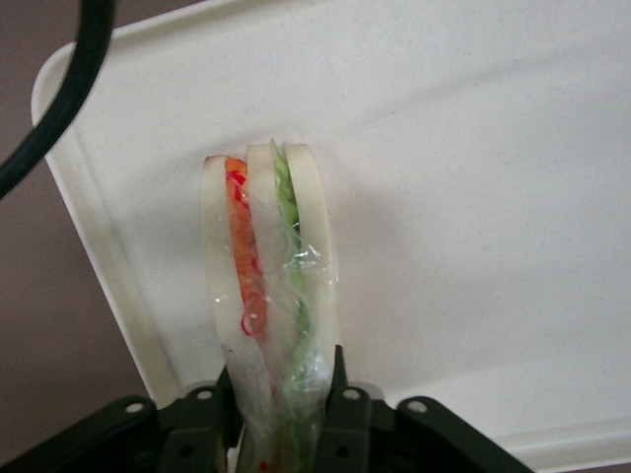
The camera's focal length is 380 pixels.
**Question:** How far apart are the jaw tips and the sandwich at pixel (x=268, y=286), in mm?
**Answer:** Around 55 mm to the sandwich at pixel (x=268, y=286).

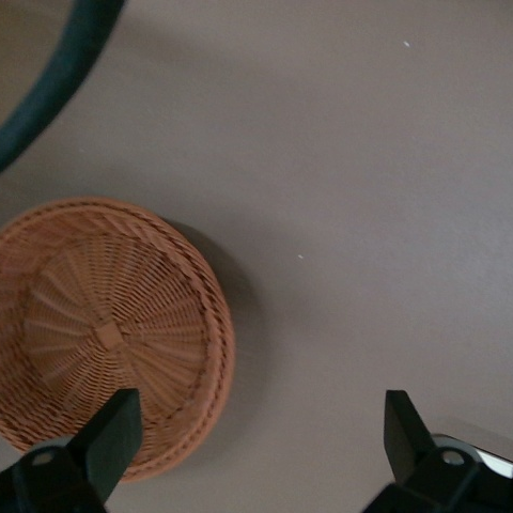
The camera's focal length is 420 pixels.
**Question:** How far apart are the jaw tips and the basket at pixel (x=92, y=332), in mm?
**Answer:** Around 359 mm to the basket at pixel (x=92, y=332).

